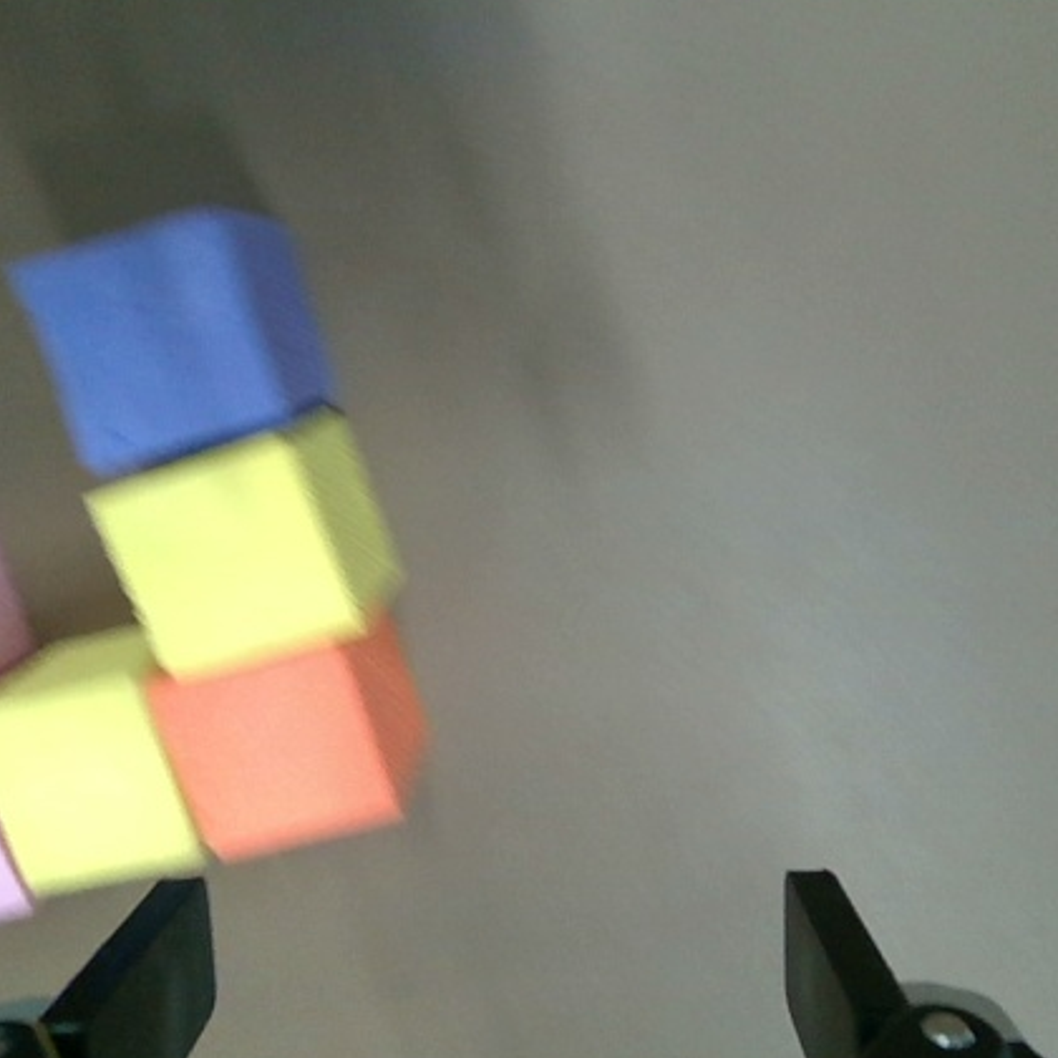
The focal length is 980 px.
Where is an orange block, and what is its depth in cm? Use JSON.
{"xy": [293, 751], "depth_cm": 30.1}
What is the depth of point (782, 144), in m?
0.310
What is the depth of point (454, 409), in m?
0.334
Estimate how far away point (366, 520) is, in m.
0.332
